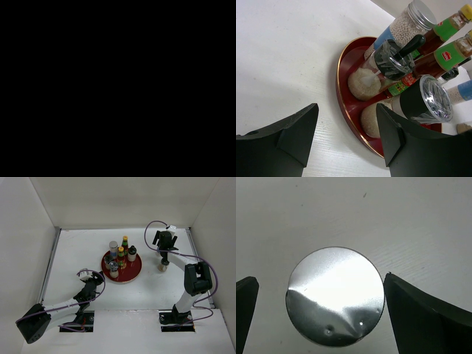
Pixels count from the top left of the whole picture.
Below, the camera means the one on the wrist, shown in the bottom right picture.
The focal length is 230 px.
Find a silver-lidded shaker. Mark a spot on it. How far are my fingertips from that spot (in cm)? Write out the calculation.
Where the fingertips would meet: pixel (320, 281), depth: about 14.9 cm
Silver-lidded shaker: pixel (335, 296), depth: about 12.9 cm
Ahead = object depth - fingertip depth = 12.9 - 14.9 = -2.0 cm
Right of the fingertips: about 0.9 cm
Down from the fingertips: about 0.6 cm
Total distance = sqrt(ahead^2 + right^2 + down^2) = sqrt((-2.0)^2 + 0.9^2 + 0.6^2) = 2.3 cm
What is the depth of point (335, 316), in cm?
12.6
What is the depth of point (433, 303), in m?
0.094
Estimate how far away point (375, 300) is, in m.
0.127
